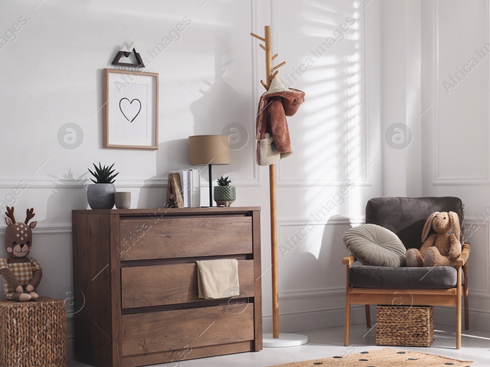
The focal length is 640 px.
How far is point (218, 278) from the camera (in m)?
3.674
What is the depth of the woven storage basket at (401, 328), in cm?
400.4
